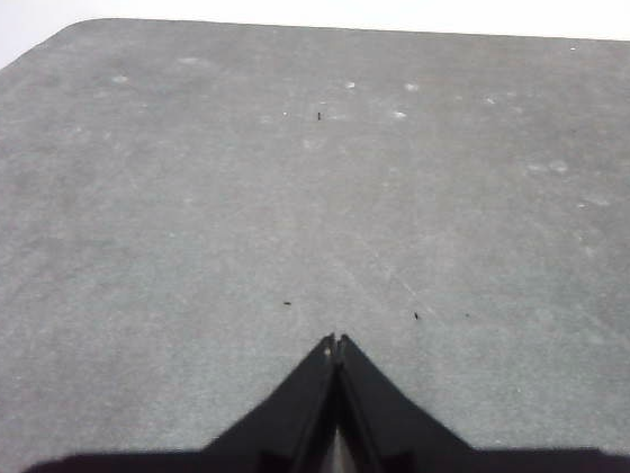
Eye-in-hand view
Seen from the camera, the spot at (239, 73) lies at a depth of 0.57 m.
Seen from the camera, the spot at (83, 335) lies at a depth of 0.27 m.
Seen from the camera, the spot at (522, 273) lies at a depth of 0.31 m.
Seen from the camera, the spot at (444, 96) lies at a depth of 0.53 m.
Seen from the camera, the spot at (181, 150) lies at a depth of 0.43 m.
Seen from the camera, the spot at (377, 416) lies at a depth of 0.09 m.
